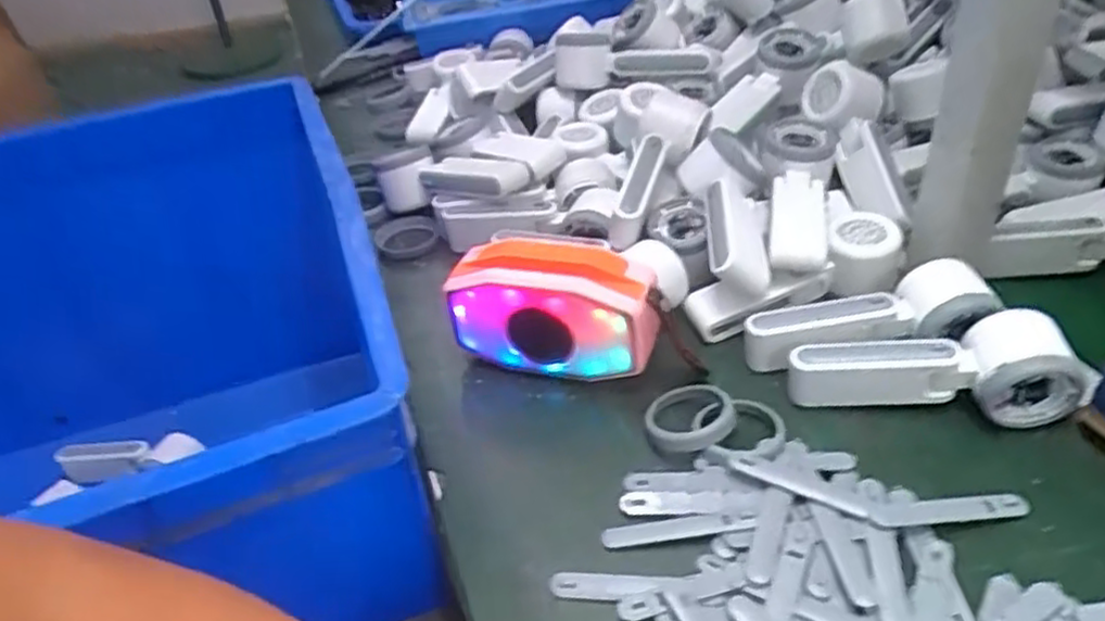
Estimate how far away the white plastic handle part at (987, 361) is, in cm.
51.1
